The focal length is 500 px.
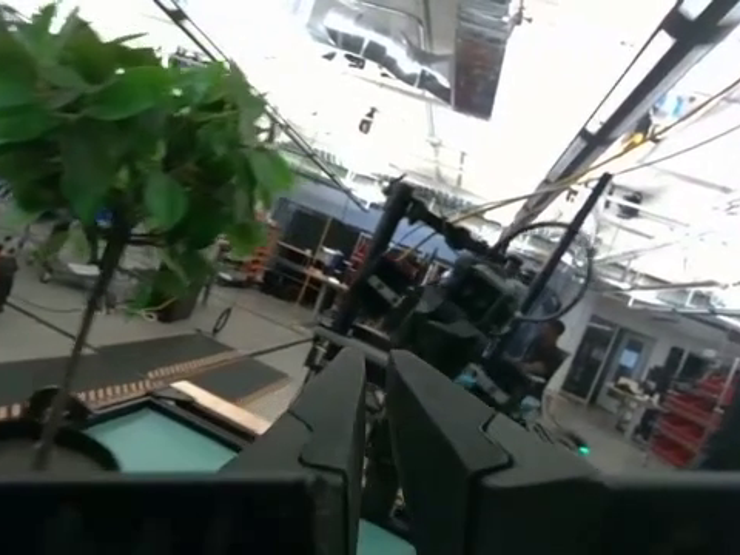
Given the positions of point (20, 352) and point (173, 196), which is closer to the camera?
point (173, 196)

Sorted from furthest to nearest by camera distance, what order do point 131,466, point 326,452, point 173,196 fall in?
point 131,466, point 173,196, point 326,452

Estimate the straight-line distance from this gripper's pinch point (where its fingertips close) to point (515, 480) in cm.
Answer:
5.6

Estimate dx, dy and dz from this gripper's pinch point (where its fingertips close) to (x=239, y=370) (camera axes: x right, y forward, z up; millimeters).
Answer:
(-955, 3456, -658)

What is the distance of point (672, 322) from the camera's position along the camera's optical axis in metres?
5.126

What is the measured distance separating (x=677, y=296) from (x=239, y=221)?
5670mm

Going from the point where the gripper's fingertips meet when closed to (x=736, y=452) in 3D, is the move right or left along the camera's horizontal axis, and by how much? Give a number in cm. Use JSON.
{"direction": "right", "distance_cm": 40.2}

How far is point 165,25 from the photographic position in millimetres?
4196

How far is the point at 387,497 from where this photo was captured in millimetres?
683

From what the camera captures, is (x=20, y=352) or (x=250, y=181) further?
(x=20, y=352)

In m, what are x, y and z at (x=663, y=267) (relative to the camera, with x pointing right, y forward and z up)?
(2.854, 5.072, 0.097)

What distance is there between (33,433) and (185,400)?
1.305 feet

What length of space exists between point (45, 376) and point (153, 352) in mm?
891

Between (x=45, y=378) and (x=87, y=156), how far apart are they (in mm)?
2750

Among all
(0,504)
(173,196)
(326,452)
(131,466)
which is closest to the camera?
(0,504)

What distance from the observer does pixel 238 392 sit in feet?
10.320

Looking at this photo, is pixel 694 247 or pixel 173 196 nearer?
pixel 173 196

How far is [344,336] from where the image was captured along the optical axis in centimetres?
123.6

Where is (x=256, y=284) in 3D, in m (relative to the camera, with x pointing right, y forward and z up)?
(-1.311, 5.662, -0.079)

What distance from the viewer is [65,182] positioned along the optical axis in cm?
25.7

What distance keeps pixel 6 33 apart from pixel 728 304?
5.990 m

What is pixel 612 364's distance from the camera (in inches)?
205.70

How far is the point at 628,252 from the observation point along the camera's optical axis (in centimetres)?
508.6

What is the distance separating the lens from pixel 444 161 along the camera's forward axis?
17.040 ft

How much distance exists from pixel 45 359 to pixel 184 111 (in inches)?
114.38

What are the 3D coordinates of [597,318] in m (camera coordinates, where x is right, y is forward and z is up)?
(2.307, 5.261, -0.418)

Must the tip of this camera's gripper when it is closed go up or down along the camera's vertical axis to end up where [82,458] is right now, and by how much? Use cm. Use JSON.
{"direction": "down", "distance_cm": 13.2}
